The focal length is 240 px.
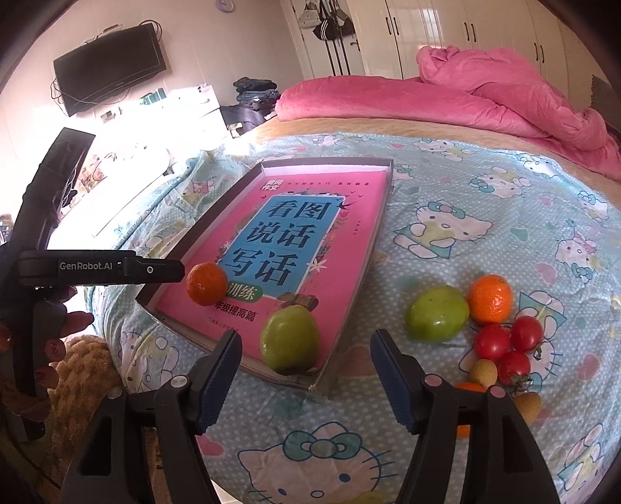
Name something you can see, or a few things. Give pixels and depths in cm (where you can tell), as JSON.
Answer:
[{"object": "pink duvet", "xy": [505, 101]}, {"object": "brown plush toy", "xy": [82, 365]}, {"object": "Hello Kitty sheet", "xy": [485, 217], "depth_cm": 23.1}]

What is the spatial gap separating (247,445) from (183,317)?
0.475ft

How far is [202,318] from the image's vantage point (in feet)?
0.708

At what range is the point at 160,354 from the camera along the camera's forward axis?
0.668 ft

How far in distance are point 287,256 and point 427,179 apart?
0.243m

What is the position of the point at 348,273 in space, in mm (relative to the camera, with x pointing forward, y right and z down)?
(213, 37, 2)

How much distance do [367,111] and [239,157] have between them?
1.379ft

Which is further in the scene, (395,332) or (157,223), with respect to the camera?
(157,223)

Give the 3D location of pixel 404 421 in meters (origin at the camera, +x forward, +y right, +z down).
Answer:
(0.066, 0.033, 0.052)

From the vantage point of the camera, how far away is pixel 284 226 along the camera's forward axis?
28.0 cm

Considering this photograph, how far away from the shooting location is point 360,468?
0.366 feet

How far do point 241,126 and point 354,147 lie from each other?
1.380m

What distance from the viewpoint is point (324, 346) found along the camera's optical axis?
0.171 m

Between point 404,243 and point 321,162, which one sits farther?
point 321,162

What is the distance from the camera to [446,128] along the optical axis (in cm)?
43.8

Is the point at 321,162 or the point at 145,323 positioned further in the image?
the point at 321,162

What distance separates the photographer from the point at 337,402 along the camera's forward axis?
0.148m

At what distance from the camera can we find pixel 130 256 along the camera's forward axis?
0.109 meters
